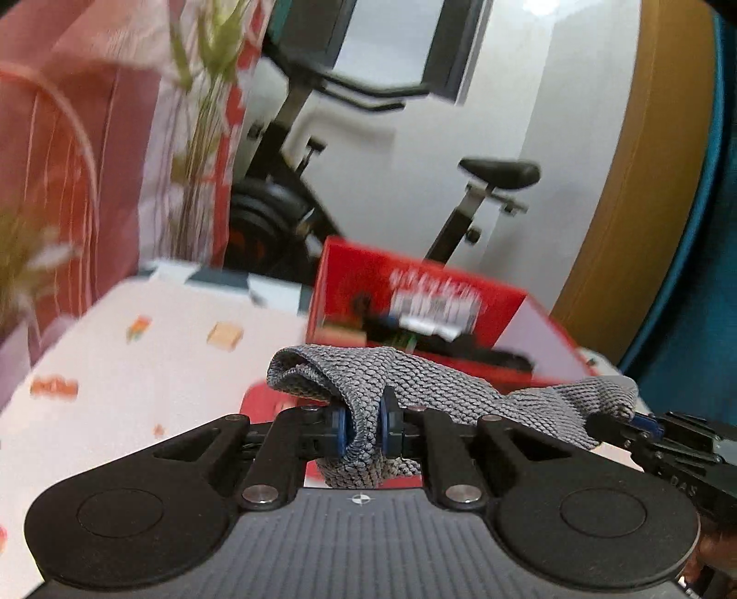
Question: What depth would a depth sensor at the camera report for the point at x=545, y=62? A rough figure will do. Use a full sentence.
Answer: From the lens, the point at x=545, y=62 is about 926 mm away.

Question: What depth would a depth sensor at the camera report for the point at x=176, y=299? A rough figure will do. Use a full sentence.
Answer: From the lens, the point at x=176, y=299 is about 447 mm away.

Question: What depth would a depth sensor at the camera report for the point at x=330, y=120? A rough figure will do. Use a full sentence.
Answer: From the lens, the point at x=330, y=120 is about 1065 mm away.

